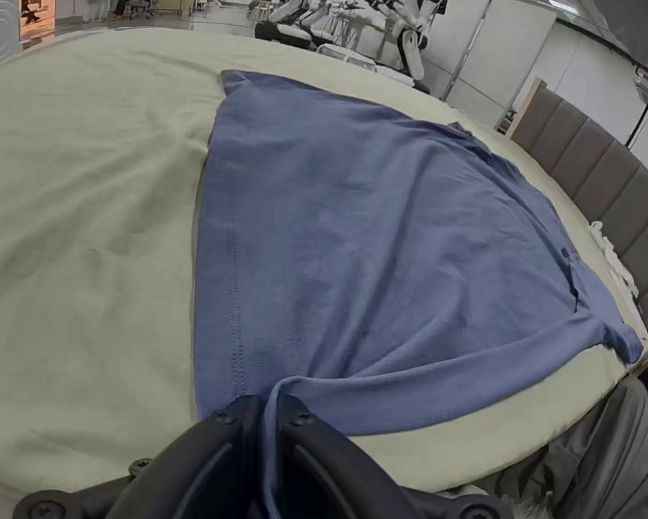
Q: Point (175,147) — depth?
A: Close to 19.6 cm.
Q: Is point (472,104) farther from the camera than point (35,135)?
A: Yes
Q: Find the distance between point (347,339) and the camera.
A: It's 15.5 cm away.
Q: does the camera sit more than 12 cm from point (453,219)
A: Yes
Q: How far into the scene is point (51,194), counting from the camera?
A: Point (51,194) sits about 12.8 cm away.
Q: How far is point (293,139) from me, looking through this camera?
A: Roughly 25.9 cm from the viewpoint.
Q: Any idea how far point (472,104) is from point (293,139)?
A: About 344.6 cm.
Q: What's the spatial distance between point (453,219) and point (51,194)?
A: I get 34.4 cm.
